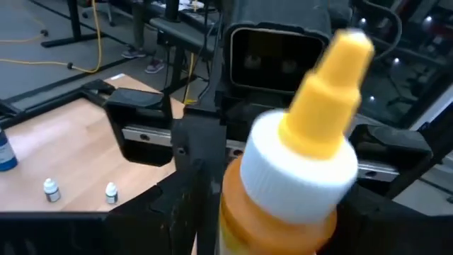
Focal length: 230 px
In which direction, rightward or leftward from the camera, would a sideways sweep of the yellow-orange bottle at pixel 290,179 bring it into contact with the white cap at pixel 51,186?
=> leftward
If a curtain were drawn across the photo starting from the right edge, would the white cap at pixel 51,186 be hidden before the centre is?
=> no
